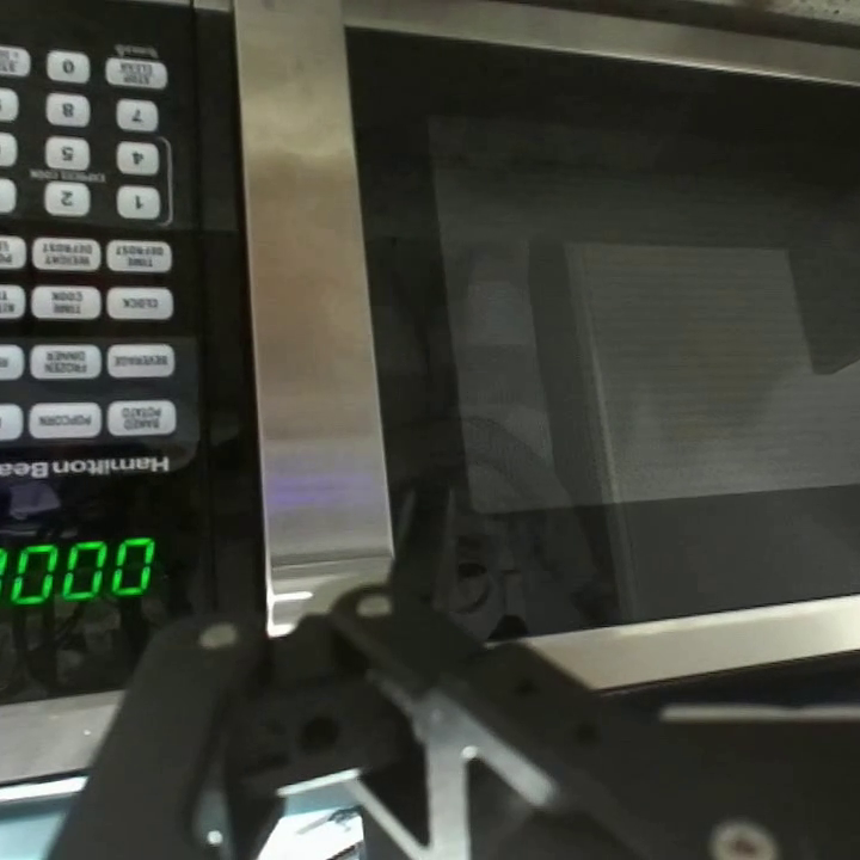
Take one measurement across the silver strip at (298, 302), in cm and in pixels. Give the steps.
Actual span ≈ 3.0 cm
Opposite edges: (250, 306), (368, 298)
Span in the image = √((368 − 250)² + (306 − 298)²) = 118 px
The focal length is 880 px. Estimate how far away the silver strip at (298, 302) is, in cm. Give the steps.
Distance from the camera = focal length × actual span ÷ span in the image = 880 × 3.0 ÷ 118 = 22.4 cm
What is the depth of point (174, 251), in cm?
26.1
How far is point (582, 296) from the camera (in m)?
0.30
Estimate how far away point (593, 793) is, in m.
0.08
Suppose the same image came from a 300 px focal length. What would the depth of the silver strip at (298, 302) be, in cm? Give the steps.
Distance from the camera = focal length × actual span ÷ span in the image = 300 × 3.0 ÷ 118 = 7.6 cm
